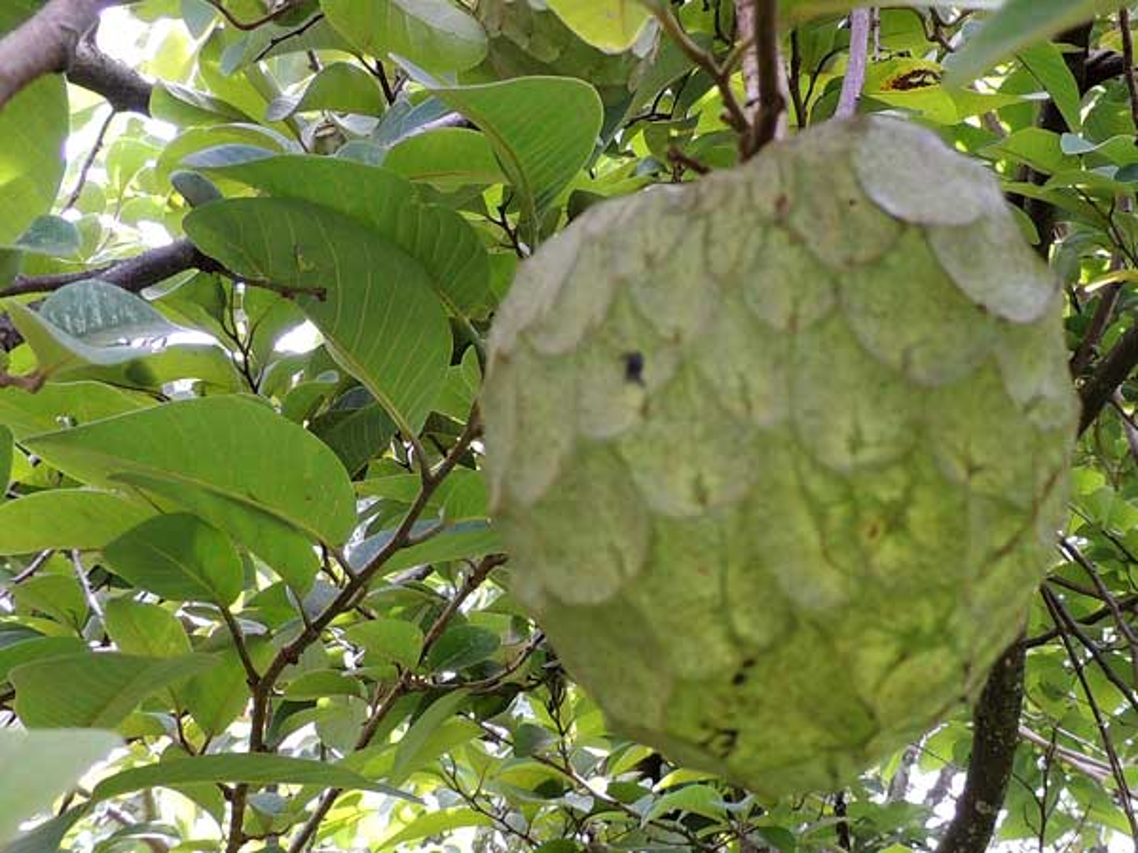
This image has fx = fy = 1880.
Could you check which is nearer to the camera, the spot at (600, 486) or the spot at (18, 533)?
the spot at (600, 486)
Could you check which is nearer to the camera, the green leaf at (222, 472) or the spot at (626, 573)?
the spot at (626, 573)
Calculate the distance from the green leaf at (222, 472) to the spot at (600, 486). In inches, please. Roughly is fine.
8 in
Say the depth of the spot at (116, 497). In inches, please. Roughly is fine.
30 in
